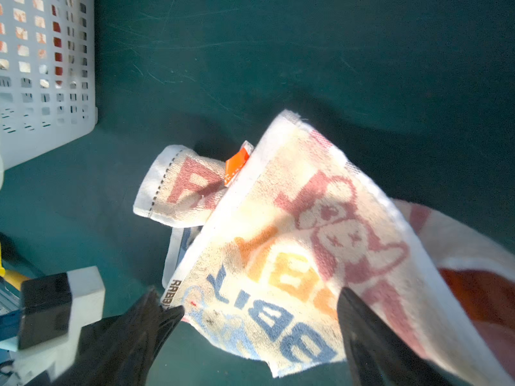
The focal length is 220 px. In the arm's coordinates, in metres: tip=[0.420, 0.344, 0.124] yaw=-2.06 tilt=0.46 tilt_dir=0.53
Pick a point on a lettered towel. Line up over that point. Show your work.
Lettered towel: at (304, 231)
Spot straight below the gripper: (280, 227)
Gap right in the picture ~ 0.018 m
Gap up in the picture ~ 0.002 m
Picture right, in the arm's axes = (cos(yaw), sin(yaw)) = (cos(-2.06), sin(-2.06)) = (-0.470, -0.883)
Picture up, in the arm's axes = (-sin(yaw), cos(yaw)) = (0.883, -0.470)
Move = gap right * picture right + gap up * picture up = 0.018 * (-0.470, -0.883) + 0.002 * (0.883, -0.470) = (-0.007, -0.017) m
New position = tip + move = (0.420, 0.344) + (-0.007, -0.017) = (0.413, 0.327) m
Length of the move = sqrt((-0.007)**2 + (-0.017)**2) = 0.018 m
Lined up before moving (within 0.02 m)? 0.018 < 0.02, so yes
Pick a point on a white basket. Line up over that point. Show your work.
White basket: at (8, 114)
Spot straight below the gripper: (280, 227)
Gap right in the picture ~ -0.176 m
Gap up in the picture ~ 0.078 m
Picture right, in the arm's axes = (cos(yaw), sin(yaw)) = (cos(-2.06), sin(-2.06)) = (-0.470, -0.883)
Picture up, in the arm's axes = (-sin(yaw), cos(yaw)) = (0.883, -0.470)
Move = gap right * picture right + gap up * picture up = -0.176 * (-0.470, -0.883) + 0.078 * (0.883, -0.470) = (0.152, 0.119) m
New position = tip + move = (0.420, 0.344) + (0.152, 0.119) = (0.572, 0.463) m
Length of the move = sqrt(0.152**2 + 0.119**2) = 0.193 m
Lined up before moving (within 0.02 m)? 0.193 >= 0.02, so no
